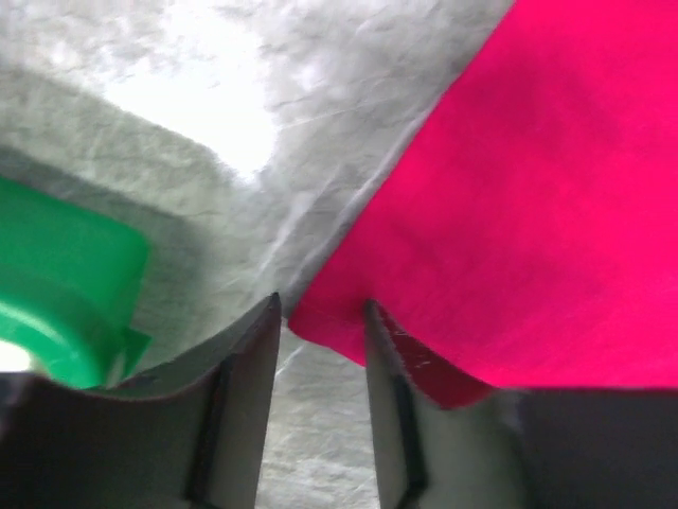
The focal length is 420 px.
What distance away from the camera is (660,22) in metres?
0.105

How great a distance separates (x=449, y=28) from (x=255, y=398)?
0.107m

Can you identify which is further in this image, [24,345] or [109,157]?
[109,157]

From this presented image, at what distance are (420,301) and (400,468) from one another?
3.71 inches

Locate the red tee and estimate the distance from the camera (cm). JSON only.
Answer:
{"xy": [328, 323], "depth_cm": 15.6}

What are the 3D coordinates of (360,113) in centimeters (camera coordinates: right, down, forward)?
(0.7, -4.1, 12.0)

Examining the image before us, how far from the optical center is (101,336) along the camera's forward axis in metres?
0.090

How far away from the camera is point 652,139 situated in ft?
0.390

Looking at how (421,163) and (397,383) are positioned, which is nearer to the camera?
(397,383)

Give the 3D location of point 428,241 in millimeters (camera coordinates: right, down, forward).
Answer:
(30, -5, 138)

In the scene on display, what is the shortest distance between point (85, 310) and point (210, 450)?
1.75 inches

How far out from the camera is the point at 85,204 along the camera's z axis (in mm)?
137

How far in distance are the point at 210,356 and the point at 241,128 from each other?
68 mm

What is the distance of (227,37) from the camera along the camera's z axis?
111 mm

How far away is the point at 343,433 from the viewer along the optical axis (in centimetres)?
18.8

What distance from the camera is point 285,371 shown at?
17.1cm

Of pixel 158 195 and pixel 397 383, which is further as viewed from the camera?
pixel 158 195

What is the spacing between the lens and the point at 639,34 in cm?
10.7
